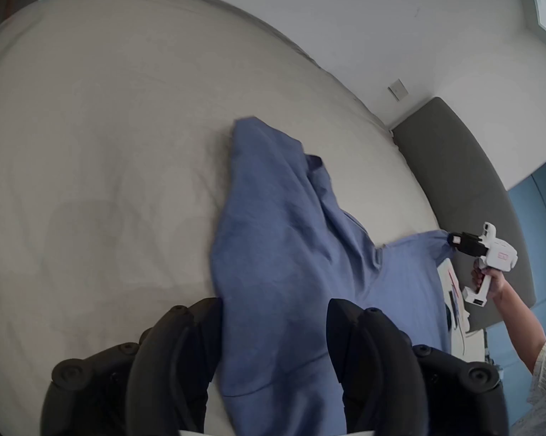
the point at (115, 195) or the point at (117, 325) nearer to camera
point at (117, 325)
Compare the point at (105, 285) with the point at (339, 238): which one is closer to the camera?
point at (105, 285)
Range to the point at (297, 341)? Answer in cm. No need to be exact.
12
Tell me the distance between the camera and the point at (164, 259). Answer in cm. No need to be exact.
10
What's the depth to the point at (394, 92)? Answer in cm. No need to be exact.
97
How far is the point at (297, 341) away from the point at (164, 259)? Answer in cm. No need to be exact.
10
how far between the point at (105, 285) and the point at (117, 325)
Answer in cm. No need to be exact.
2
